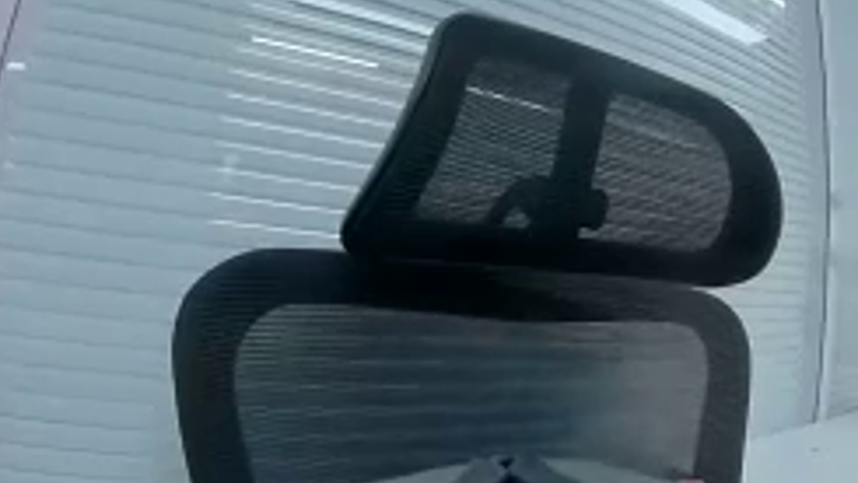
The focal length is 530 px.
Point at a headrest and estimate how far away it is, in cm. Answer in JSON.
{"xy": [534, 148], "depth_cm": 35.4}
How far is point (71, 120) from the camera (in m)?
0.34
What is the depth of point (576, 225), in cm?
38.9
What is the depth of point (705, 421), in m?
0.50
